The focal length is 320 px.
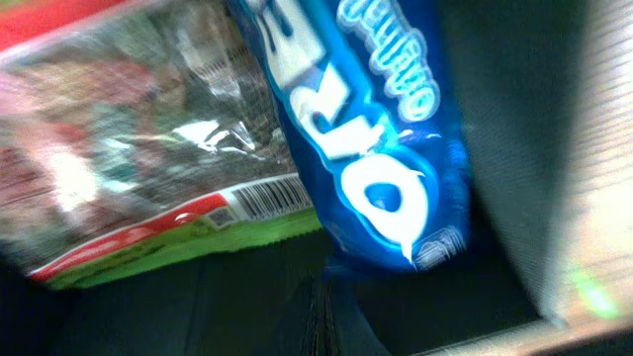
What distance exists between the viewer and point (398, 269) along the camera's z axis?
0.319 feet

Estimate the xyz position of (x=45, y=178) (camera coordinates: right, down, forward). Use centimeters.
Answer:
(-8.8, 0.0, 10.1)

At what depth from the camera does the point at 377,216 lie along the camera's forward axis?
0.292 ft

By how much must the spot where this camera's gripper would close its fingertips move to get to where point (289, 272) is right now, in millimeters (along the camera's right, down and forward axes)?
(-11, 5, 36)

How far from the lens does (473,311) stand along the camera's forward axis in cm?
8.8

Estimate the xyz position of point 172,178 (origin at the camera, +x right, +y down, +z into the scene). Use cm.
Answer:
(-5.0, 0.0, 10.8)

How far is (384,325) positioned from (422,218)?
1.28 inches

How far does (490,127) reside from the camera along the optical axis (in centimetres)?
7.9

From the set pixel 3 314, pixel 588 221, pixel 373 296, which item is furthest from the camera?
pixel 588 221

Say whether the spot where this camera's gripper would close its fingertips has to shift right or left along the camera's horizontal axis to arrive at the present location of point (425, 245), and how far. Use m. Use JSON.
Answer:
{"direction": "right", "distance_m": 0.032}

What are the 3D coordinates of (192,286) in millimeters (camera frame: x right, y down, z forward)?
(-55, 47, 139)

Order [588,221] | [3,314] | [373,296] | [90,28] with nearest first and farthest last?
1. [90,28]
2. [373,296]
3. [3,314]
4. [588,221]

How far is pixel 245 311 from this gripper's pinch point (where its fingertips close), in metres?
0.045

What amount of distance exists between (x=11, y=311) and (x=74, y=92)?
4.34 inches

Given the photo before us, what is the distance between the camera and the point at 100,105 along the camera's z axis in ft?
0.283

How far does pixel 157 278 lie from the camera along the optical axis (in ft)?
0.484

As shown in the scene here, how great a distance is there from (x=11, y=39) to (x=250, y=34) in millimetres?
57

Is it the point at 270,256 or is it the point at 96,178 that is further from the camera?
the point at 270,256

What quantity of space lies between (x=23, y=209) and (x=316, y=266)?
106 millimetres

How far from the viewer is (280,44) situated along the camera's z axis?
69 millimetres

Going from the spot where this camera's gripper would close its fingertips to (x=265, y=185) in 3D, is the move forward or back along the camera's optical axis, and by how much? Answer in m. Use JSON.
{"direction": "forward", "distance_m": 0.024}

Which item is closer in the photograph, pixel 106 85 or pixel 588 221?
pixel 106 85

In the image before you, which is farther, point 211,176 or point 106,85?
point 211,176

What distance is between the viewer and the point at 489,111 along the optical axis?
0.252ft

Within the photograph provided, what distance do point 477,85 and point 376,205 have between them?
38 millimetres

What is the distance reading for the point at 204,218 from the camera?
0.128m

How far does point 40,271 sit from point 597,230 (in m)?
0.293
